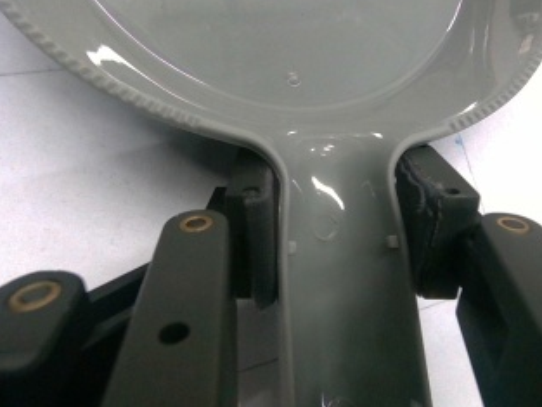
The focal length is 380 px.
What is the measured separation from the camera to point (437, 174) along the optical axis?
0.082 metres

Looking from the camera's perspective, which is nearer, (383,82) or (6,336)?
(6,336)

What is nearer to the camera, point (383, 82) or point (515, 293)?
point (515, 293)

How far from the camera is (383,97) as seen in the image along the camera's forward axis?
11.2cm

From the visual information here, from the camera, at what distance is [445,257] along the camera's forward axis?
0.256ft

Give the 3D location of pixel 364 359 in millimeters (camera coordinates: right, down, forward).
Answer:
(19, 32, 76)

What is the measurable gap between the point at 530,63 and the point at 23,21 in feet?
0.426

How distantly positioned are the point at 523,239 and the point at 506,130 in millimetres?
76

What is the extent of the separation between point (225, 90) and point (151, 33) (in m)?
0.025

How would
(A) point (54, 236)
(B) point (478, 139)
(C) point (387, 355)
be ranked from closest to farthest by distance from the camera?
(C) point (387, 355), (A) point (54, 236), (B) point (478, 139)

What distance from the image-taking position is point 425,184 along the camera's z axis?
0.261ft

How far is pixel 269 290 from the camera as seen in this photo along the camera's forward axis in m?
0.083

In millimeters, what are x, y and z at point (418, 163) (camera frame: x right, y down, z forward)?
(35, -10, 87)

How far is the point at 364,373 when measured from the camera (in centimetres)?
7.5

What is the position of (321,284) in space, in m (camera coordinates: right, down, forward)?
(0.011, 0.018, 0.082)

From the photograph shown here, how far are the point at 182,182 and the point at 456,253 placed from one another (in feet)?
0.241

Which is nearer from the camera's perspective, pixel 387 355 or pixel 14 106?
pixel 387 355

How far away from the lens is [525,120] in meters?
0.128

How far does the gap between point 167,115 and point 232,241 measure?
1.23 inches

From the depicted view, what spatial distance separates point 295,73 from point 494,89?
0.058m

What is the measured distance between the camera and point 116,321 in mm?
69

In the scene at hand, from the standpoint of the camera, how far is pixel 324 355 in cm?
7.7

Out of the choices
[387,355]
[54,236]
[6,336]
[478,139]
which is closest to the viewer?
[6,336]
